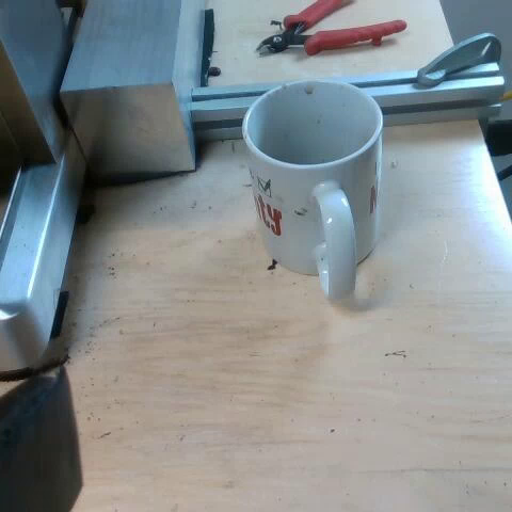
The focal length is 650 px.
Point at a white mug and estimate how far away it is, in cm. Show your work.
Position in the image: (313, 133)
Endpoints: (307, 273), (314, 81)
Size in the image = √((314 − 307)² + (273 − 81)²) = 192 px
Real size ≈ 12.3 cm
Depth = focal length × real size ÷ size in the image = 650 × 12.3 ÷ 192 = 41.6 cm
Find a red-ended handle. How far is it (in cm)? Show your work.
Position in the image: (326, 40)
Endpoints: (304, 44), (402, 30)
Size in the image = √((402 − 304)² + (44 − 30)²) = 99 px
Real size ≈ 9.2 cm
Depth = focal length × real size ÷ size in the image = 650 × 9.2 ÷ 99 = 60.4 cm
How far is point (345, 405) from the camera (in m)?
0.368
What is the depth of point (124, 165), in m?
0.499
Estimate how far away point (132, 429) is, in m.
0.369
